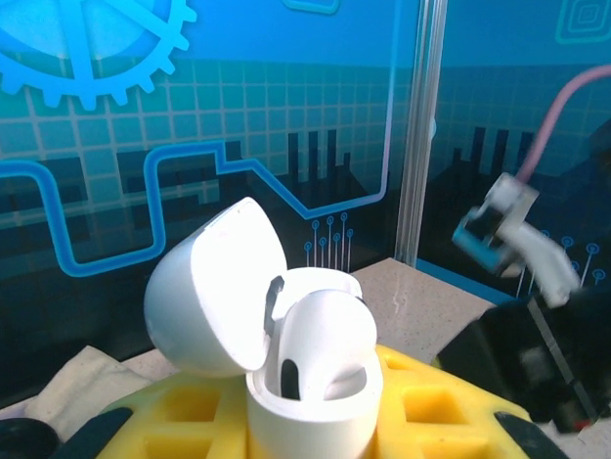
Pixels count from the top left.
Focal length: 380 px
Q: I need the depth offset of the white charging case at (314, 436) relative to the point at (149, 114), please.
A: Something like -0.430 m.
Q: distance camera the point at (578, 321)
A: Close to 0.188 m.
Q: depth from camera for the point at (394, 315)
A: That's 0.654 m.
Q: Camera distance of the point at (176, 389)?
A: 0.068 m or so.
